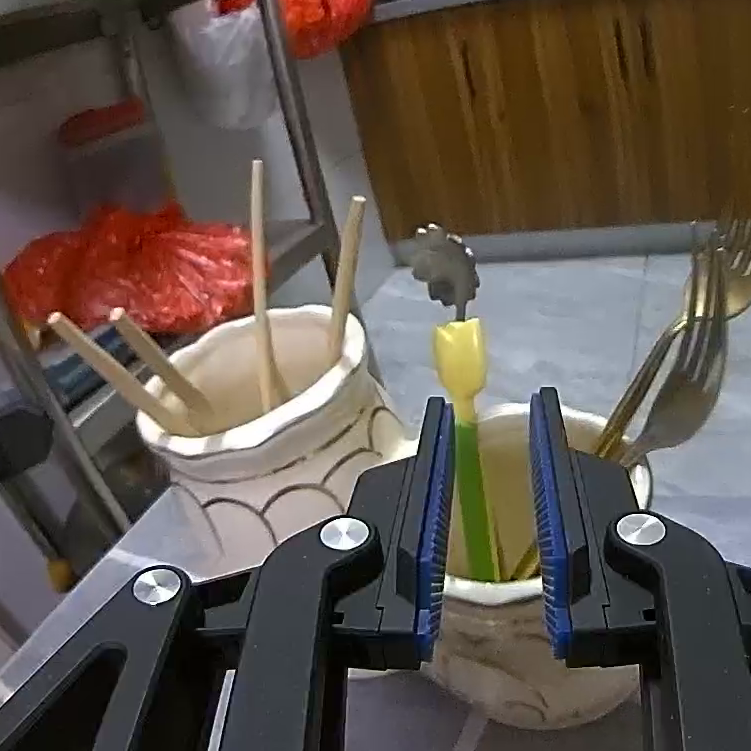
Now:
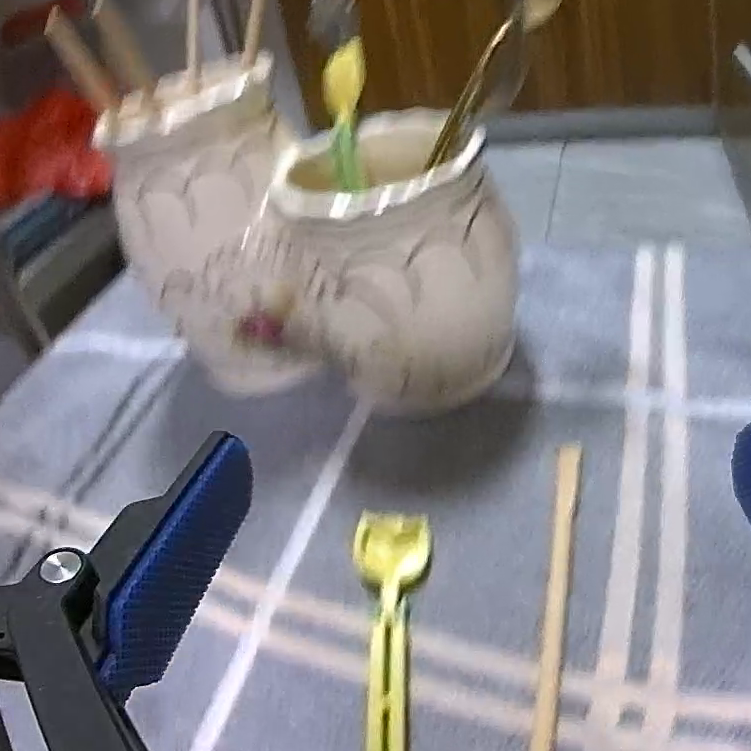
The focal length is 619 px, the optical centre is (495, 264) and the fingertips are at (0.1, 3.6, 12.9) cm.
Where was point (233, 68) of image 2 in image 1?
[320, 341]
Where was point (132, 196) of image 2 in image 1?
[198, 501]
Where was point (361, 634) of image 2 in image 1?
out of view
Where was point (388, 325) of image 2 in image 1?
[529, 689]
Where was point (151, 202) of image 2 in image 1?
[223, 513]
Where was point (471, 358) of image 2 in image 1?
[610, 690]
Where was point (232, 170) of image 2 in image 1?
[324, 482]
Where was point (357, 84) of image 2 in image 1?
[478, 364]
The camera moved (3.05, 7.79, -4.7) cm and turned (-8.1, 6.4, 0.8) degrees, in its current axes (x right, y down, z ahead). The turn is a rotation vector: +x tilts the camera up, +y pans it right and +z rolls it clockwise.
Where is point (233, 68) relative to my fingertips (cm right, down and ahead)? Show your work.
Match in image 1: (320, 341)
Lens distortion: too large to triangulate
Depth: about 25.4 cm
Right of the camera: about -12.0 cm
Down from the camera: about -8.9 cm
Offset = (right, down, depth) - fingertips = (-12.0, -8.9, 25.4) - (0.1, 3.6, 12.9) = (-12.1, -12.5, 12.5) cm
Would closing now pinch that exact spot? no
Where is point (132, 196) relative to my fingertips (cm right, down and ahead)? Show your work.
Match in image 1: (198, 501)
Lens distortion: too large to triangulate
Depth: about 20.9 cm
Right of the camera: about -14.1 cm
Down from the camera: about -2.6 cm
Offset = (right, down, depth) - fingertips = (-14.1, -2.6, 20.9) - (0.1, 3.6, 12.9) = (-14.2, -6.2, 8.0) cm
Would closing now pinch that exact spot? no
